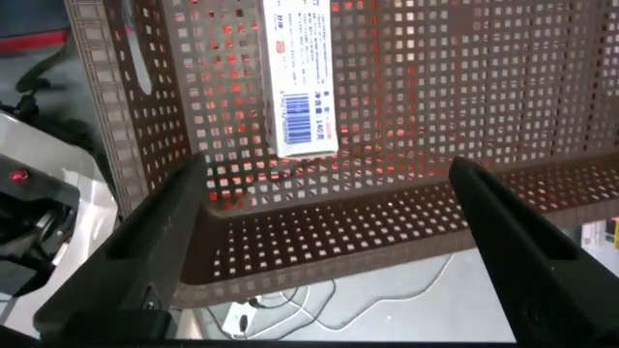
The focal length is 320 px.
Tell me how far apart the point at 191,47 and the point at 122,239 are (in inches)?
8.61

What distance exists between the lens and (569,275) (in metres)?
0.072

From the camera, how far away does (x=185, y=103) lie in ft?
0.877

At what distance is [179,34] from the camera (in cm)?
25.2

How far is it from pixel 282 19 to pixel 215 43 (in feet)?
0.234

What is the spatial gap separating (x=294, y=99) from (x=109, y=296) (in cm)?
19.3

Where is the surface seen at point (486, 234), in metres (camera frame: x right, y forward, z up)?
(0.057, 0.100, -0.019)

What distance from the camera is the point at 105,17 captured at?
7.31 inches

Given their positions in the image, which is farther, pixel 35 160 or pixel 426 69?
pixel 35 160

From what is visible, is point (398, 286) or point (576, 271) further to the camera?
point (398, 286)

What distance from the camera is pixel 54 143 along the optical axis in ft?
2.062

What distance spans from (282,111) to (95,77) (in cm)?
11.8

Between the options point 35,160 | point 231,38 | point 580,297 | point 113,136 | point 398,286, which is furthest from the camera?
point 398,286

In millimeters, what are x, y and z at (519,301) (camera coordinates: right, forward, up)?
(56, 84, -34)

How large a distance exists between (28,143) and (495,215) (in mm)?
798

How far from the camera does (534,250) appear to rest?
0.259 feet

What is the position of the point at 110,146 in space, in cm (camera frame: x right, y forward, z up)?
(-12.2, 19.3, 1.7)

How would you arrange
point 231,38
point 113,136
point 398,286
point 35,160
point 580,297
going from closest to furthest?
point 580,297 < point 113,136 < point 231,38 < point 35,160 < point 398,286

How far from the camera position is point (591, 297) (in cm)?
6.7

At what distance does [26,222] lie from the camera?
0.657 m

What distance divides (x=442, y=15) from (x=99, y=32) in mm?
282

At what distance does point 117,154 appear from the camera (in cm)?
19.6

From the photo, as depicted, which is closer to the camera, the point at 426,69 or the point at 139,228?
the point at 139,228
